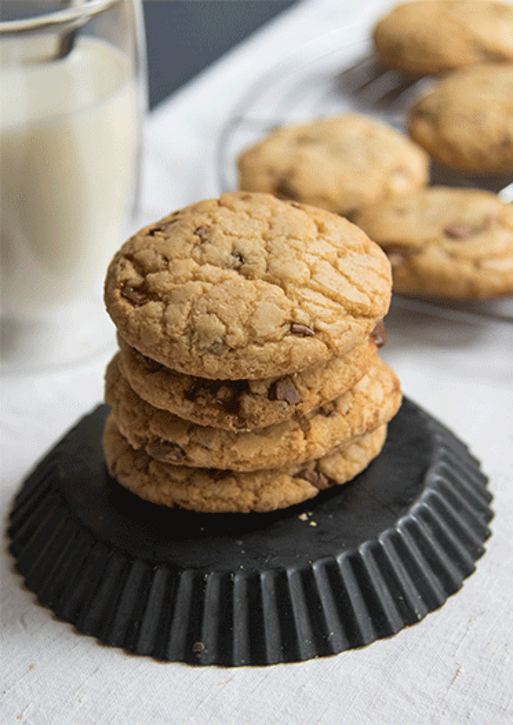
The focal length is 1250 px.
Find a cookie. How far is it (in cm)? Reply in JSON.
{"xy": [259, 441], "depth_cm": 35.4}
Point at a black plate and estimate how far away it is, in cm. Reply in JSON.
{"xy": [254, 557], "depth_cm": 36.5}
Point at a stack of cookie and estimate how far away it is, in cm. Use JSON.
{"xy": [247, 356], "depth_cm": 33.3}
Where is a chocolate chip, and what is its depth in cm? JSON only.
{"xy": [218, 394], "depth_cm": 34.6}
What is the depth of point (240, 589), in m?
0.362
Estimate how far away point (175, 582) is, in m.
0.364
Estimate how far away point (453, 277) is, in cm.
48.9
